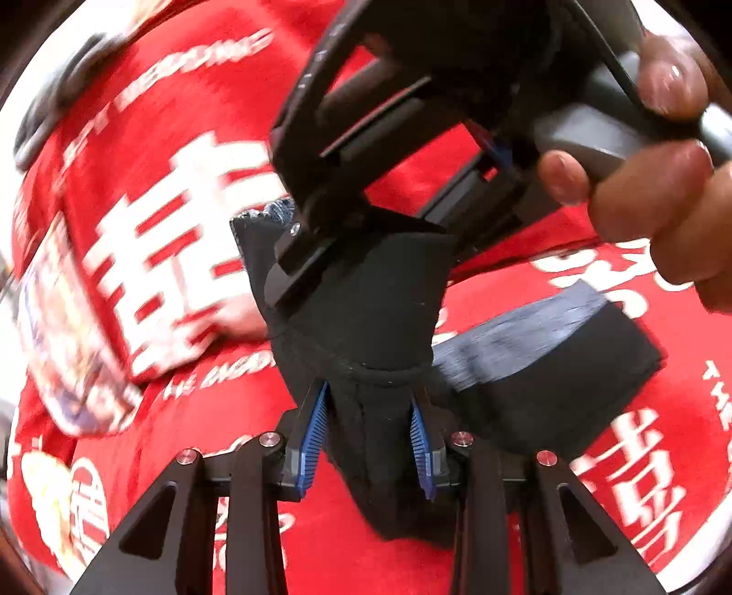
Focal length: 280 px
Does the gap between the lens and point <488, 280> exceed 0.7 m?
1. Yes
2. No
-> 2
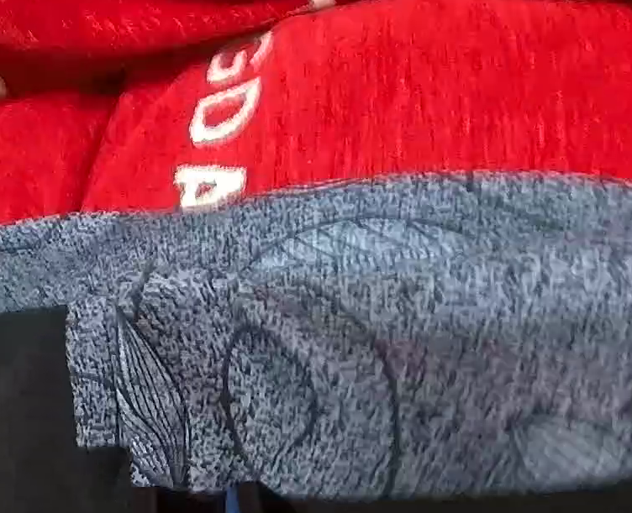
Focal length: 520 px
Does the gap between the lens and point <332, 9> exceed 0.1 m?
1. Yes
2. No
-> 1
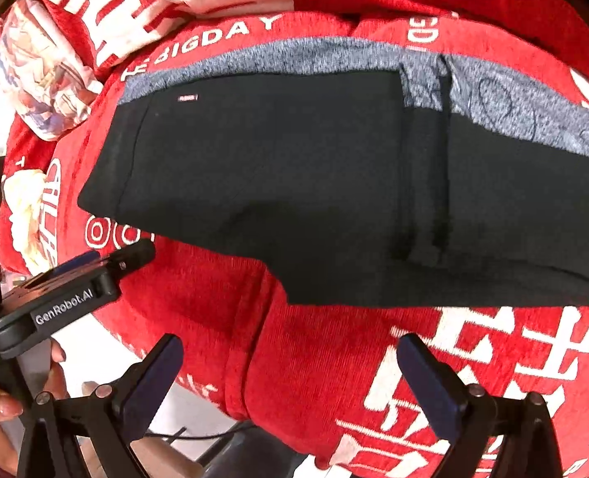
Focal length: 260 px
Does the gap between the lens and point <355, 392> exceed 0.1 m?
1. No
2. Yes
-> 2
